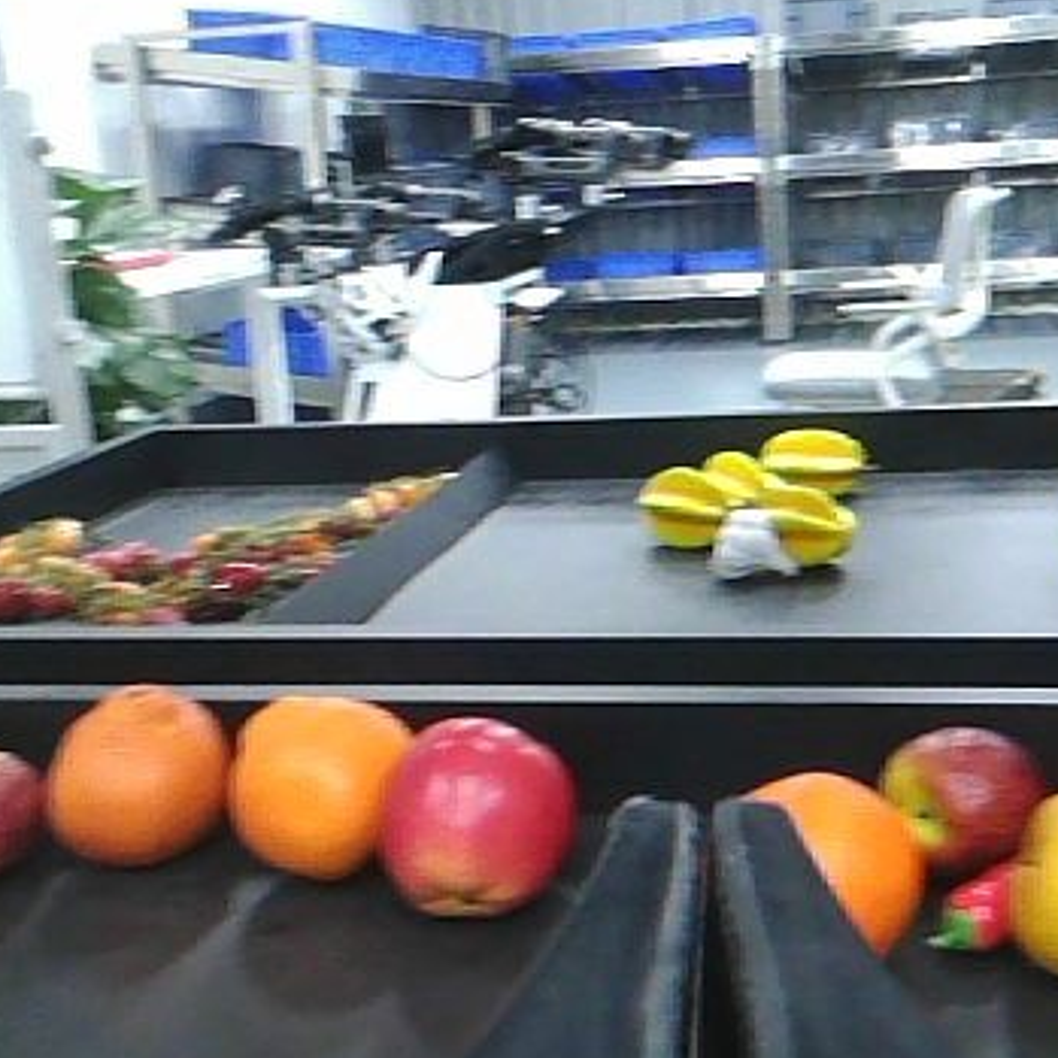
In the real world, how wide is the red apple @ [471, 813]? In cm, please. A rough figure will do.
About 10 cm.

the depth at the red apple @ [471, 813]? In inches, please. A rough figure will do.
About 28 in.

